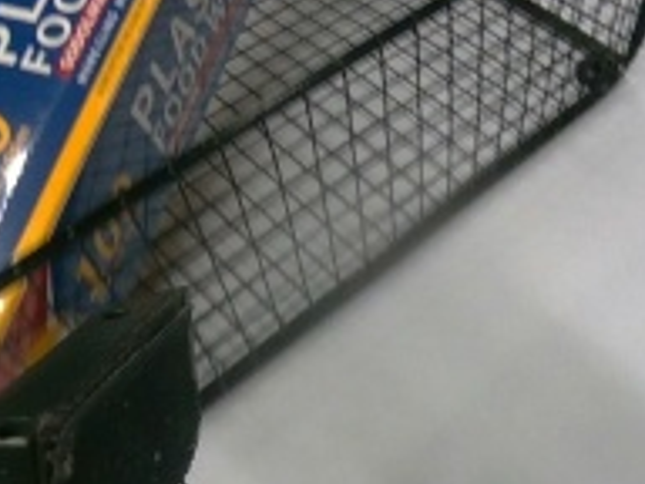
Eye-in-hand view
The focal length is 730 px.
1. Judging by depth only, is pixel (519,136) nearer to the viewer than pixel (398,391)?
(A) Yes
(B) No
(B)
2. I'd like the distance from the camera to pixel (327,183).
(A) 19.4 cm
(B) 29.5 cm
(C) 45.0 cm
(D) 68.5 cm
(B)
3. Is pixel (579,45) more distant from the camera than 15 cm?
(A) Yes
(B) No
(A)
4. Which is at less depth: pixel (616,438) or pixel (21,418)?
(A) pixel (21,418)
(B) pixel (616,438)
(A)
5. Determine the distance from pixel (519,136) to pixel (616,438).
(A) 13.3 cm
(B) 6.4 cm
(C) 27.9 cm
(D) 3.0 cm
(A)
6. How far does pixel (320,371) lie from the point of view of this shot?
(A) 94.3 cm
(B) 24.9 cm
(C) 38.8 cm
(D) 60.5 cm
(B)
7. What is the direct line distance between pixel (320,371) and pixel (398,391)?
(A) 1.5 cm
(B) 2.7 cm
(B)
